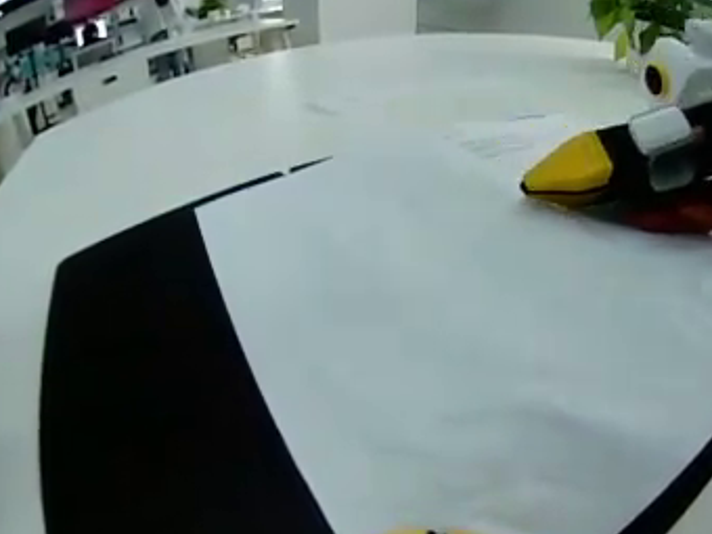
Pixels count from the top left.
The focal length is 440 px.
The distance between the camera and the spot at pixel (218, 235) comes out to 262 millimetres.
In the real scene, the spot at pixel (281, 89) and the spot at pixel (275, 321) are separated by 479 millimetres, point to point.
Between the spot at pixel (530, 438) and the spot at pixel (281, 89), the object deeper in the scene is the spot at pixel (281, 89).
